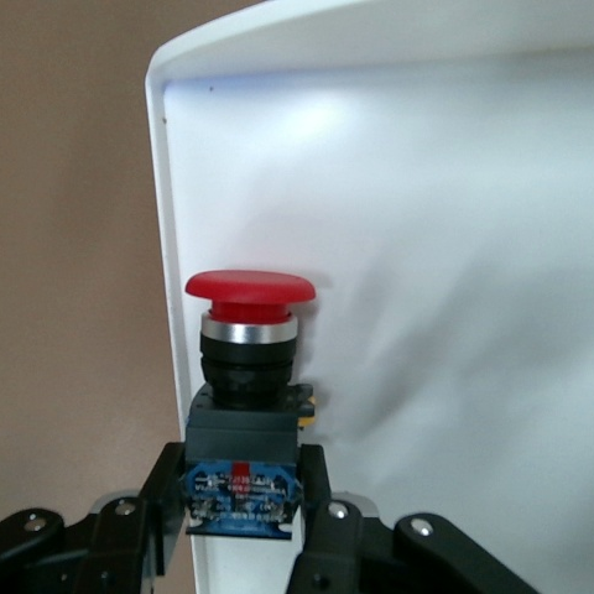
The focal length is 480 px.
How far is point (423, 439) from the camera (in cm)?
17.3
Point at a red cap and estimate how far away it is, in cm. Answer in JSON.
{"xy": [245, 296], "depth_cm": 13.5}
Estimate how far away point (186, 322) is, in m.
0.184
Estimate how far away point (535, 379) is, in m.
0.159
